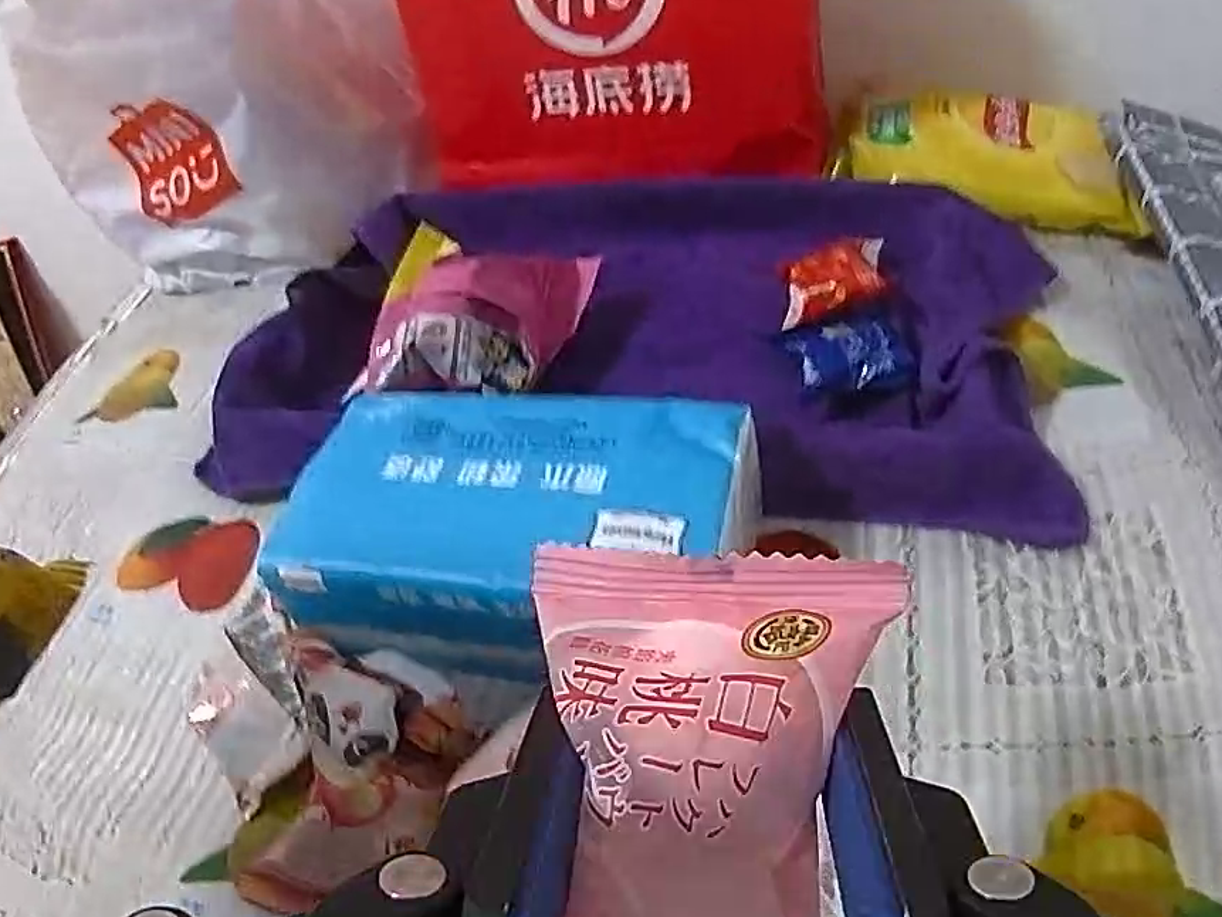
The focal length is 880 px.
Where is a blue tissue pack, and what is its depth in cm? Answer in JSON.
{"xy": [408, 534], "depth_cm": 25.9}
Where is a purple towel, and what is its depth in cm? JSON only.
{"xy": [684, 310], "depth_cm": 42.6}
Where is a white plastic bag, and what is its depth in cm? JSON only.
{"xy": [195, 92], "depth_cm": 40.4}
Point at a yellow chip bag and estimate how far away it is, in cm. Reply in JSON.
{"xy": [1039, 163], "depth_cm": 44.7}
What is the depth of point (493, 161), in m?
0.481
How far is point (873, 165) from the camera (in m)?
0.453
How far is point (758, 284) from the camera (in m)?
0.433
